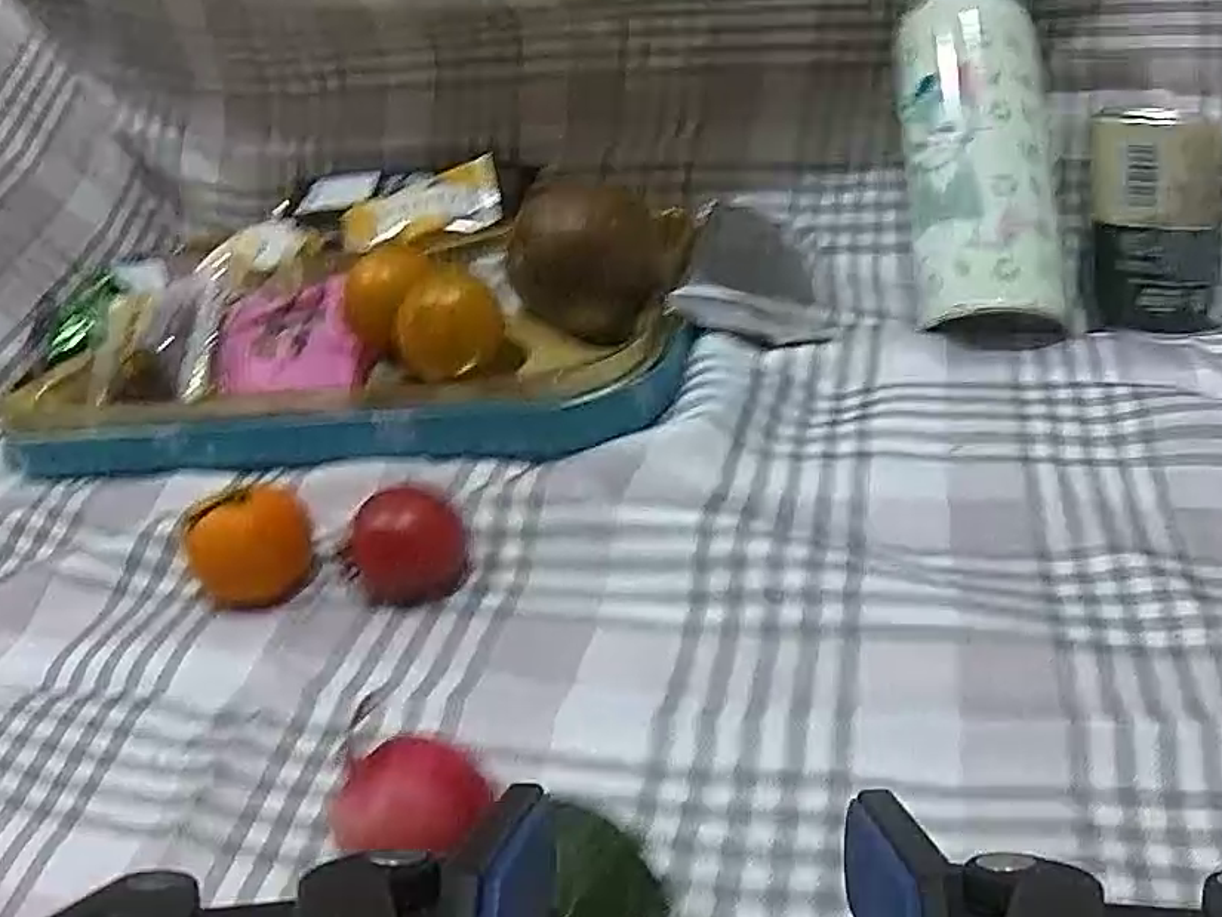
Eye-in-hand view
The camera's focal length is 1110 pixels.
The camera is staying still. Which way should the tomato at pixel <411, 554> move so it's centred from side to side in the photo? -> right
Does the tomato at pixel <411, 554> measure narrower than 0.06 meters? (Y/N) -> Y
